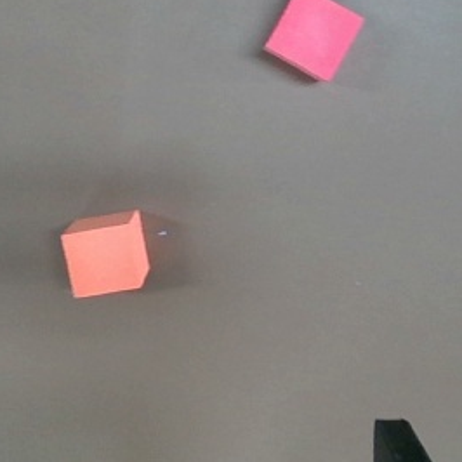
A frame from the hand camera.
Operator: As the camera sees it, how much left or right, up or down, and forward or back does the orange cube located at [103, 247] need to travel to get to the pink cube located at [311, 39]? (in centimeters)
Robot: right 17.9; up 17.7; back 3.0
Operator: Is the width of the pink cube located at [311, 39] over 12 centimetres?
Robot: nope
